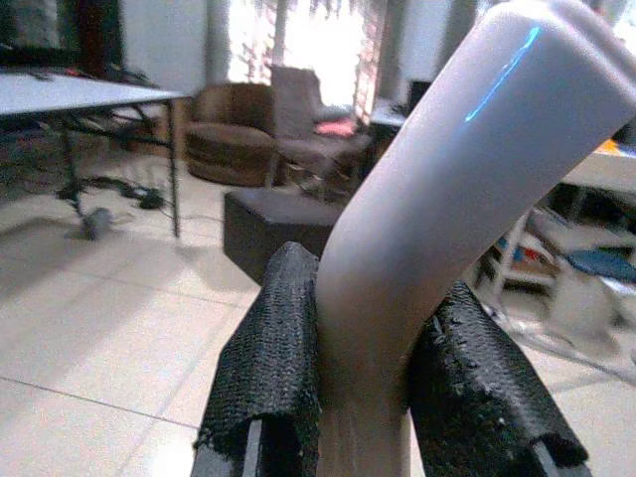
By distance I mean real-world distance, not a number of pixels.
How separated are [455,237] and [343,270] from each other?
20 mm

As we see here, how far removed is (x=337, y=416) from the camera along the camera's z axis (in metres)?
0.077

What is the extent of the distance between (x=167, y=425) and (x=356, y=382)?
1.003m

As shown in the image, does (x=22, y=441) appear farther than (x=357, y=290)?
Yes

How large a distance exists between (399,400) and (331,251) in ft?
0.099

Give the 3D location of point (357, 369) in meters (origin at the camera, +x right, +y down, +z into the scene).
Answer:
(0.007, 0.024, 0.071)

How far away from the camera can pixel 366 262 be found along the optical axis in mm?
66

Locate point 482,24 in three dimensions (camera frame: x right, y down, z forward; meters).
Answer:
(0.027, -0.035, 0.067)

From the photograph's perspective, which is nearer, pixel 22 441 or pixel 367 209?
pixel 367 209

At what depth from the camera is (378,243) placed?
65 mm

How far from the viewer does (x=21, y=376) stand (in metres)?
0.998

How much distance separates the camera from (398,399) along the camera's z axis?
7.3 centimetres

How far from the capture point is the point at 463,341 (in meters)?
0.061

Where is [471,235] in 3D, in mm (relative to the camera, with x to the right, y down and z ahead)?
(24, 0, 64)

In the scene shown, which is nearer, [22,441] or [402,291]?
[402,291]

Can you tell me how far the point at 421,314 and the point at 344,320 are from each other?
13mm

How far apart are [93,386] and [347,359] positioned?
113.3 cm

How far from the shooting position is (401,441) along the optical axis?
0.269 feet

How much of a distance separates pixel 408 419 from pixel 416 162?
0.051 m

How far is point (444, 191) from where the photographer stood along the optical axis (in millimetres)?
61

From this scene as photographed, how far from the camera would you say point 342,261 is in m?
0.071
